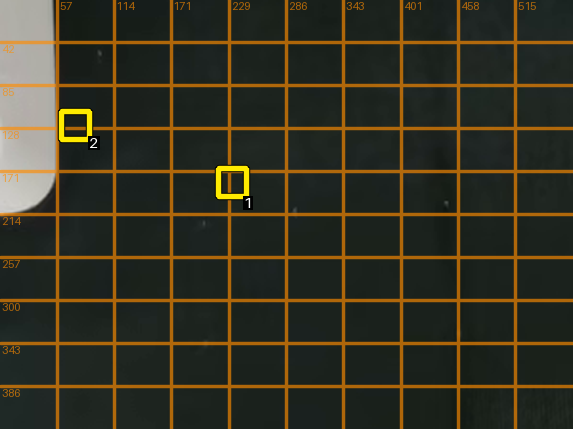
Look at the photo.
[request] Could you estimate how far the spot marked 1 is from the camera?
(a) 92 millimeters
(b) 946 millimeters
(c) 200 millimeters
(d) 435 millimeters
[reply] c
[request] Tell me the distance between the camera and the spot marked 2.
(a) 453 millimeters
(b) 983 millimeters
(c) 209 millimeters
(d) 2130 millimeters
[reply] c
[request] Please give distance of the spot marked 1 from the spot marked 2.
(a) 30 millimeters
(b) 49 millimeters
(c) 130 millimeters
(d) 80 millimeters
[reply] a
